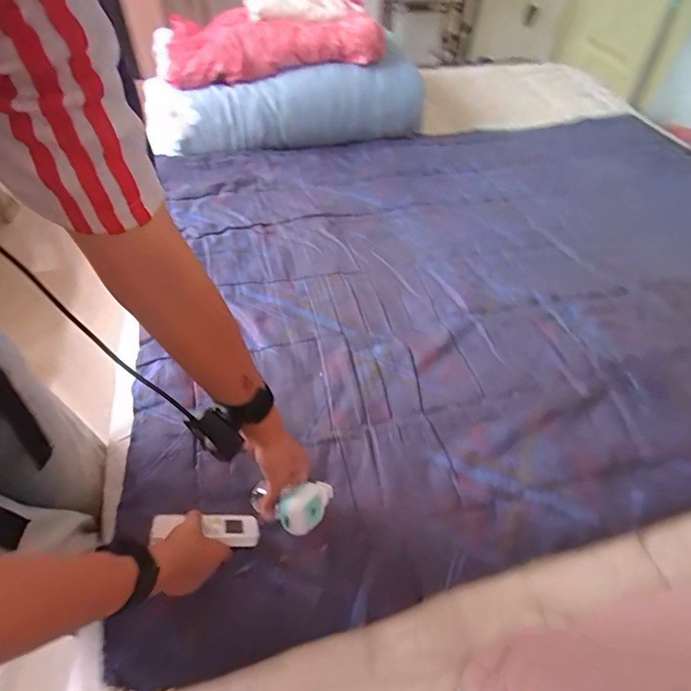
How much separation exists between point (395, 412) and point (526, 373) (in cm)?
26.0

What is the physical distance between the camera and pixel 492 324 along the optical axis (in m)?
0.881

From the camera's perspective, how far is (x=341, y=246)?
104.4cm

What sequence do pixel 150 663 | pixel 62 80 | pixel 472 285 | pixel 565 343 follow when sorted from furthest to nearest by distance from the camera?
1. pixel 472 285
2. pixel 565 343
3. pixel 150 663
4. pixel 62 80

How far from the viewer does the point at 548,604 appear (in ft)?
1.918

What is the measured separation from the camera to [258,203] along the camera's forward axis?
1.120 metres

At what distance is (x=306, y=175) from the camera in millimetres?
1235

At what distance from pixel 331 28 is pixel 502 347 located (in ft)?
3.447

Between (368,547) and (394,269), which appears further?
(394,269)

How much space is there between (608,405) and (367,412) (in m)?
0.415

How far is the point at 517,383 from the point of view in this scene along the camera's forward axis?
81.3 centimetres

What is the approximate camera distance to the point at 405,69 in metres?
1.321

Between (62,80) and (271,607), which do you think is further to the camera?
(271,607)

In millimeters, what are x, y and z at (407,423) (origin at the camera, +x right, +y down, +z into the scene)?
(106, 132, 756)

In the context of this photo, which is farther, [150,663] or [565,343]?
[565,343]

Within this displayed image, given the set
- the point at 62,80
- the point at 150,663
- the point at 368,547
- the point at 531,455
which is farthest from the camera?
the point at 531,455

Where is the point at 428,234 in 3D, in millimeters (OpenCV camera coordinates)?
(199, -268, 1068)

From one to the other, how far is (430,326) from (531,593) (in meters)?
0.485

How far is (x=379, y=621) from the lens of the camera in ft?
1.881

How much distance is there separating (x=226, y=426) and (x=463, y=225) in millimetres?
882

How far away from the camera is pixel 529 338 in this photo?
0.864 meters

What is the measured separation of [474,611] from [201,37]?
1.499 metres

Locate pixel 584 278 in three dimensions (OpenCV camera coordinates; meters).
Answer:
(0.547, -0.153, 1.015)
